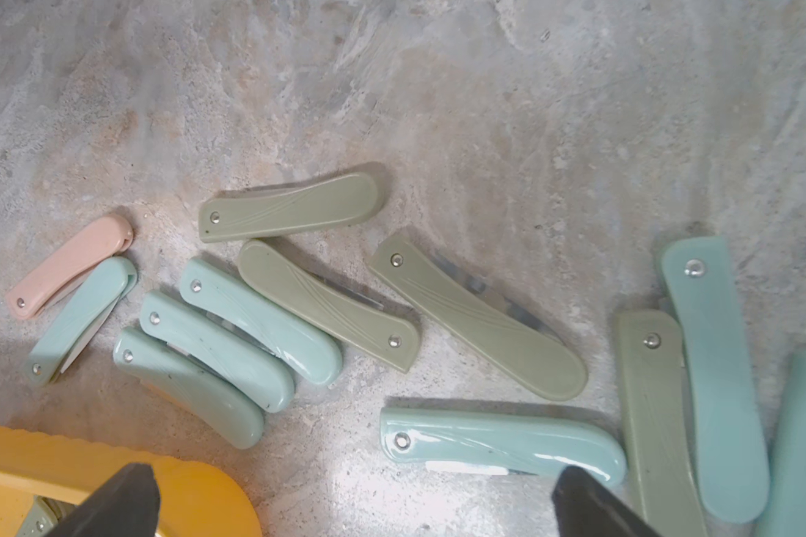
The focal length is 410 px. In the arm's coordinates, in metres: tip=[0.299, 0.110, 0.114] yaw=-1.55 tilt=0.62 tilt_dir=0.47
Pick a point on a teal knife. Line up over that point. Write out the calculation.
Teal knife: at (455, 441)
Spot straight below the gripper: (418, 382)
Gap right in the image ≈ 0.018 m
Gap up in the image ≈ -0.019 m
Image right, in the arm's axes = (cos(yaw), sin(yaw)) = (cos(-1.55), sin(-1.55)) = (0.021, -1.000)
Image up, in the arm's axes = (-sin(yaw), cos(yaw)) = (1.000, 0.021)
Move = gap right × image right + gap up × image up = 0.018 × (0.021, -1.000) + (-0.019) × (1.000, 0.021) = (-0.019, -0.018) m
Goal = tip + move = (0.299, 0.110) + (-0.019, -0.018) = (0.280, 0.092) m
Length of the move = √((-0.019)² + (-0.018)²) = 0.026 m
Lined up before moving (within 0.02 m)? 0.026 ≥ 0.02, so no
